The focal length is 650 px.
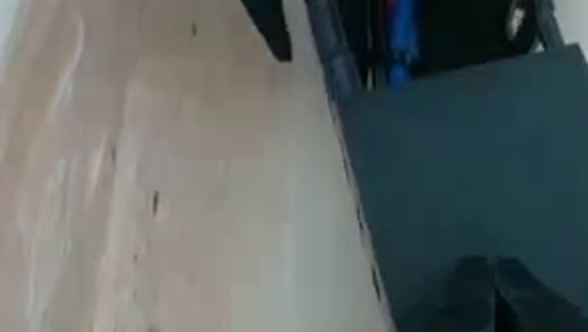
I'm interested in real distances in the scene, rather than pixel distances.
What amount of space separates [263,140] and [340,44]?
51 mm

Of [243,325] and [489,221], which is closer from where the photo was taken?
[489,221]

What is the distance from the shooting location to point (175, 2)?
0.18 metres

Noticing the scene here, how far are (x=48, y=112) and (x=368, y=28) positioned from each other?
0.09 metres

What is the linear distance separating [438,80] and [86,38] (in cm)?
10.5

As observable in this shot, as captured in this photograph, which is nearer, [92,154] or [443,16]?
[443,16]

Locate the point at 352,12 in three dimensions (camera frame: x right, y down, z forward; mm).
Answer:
(13, -33, 138)

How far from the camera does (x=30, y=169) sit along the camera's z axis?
6.89 inches

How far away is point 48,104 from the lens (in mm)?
180

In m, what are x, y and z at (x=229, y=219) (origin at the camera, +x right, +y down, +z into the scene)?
(-0.015, 0.013, 0.165)

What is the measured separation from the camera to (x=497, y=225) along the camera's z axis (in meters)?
0.10

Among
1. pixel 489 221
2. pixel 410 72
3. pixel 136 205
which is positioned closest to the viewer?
pixel 489 221

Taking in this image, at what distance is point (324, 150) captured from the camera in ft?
0.55

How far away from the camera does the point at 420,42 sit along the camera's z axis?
0.14 m

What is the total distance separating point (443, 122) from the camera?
114 mm

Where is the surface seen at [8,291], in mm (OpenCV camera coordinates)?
(-65, 29, 166)

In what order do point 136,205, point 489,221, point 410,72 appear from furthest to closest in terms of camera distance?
point 136,205 → point 410,72 → point 489,221

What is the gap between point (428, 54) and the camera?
134 millimetres

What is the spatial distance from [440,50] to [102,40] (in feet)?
0.31

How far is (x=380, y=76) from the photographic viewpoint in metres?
0.13

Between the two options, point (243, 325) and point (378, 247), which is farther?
point (243, 325)

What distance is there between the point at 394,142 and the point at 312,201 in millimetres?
52

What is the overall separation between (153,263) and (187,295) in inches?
0.46
